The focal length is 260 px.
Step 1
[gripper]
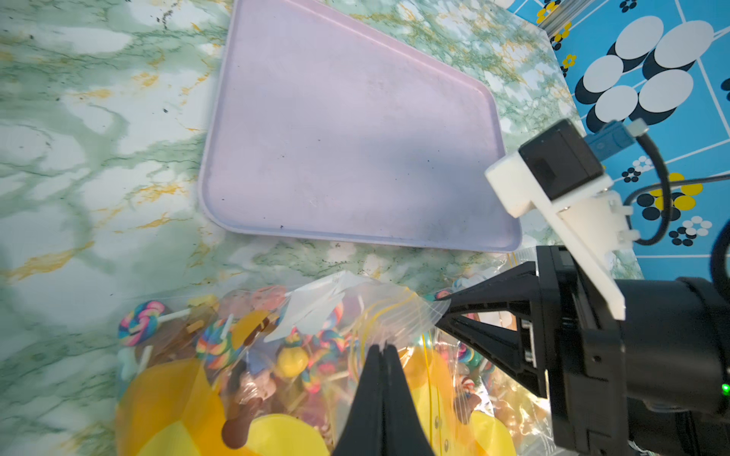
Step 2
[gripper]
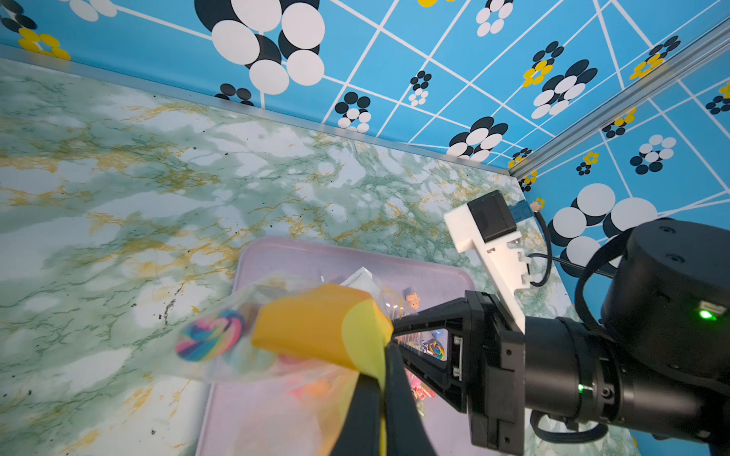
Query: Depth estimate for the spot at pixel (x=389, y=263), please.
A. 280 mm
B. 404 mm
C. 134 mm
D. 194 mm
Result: B. 404 mm
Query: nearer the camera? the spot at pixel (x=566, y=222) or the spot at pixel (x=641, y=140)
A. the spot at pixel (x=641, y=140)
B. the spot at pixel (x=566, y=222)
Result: A. the spot at pixel (x=641, y=140)
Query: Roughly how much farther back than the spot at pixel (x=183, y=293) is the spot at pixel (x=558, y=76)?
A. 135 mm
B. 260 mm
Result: B. 260 mm
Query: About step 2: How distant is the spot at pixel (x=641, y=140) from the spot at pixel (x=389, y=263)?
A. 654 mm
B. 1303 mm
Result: A. 654 mm
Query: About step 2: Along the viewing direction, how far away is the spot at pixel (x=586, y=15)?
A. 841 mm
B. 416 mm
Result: B. 416 mm
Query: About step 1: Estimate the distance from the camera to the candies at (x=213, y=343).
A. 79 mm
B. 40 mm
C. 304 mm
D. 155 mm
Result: D. 155 mm
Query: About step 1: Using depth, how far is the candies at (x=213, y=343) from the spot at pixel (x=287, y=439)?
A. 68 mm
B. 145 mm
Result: A. 68 mm
